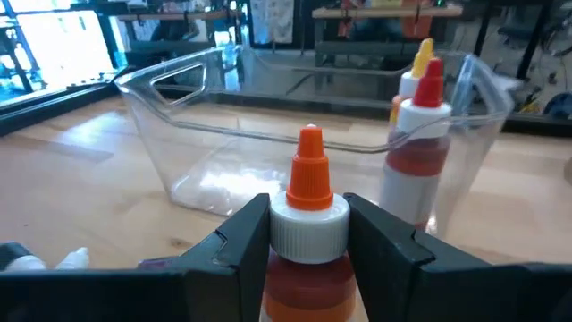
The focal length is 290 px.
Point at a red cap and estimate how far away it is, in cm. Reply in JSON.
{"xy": [427, 98], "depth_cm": 16.1}
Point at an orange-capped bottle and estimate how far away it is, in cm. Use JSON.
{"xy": [310, 280], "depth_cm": 9.1}
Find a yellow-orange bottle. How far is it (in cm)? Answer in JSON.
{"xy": [425, 50], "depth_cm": 21.1}
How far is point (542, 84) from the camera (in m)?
2.290
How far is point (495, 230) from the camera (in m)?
0.214
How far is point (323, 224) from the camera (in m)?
0.086
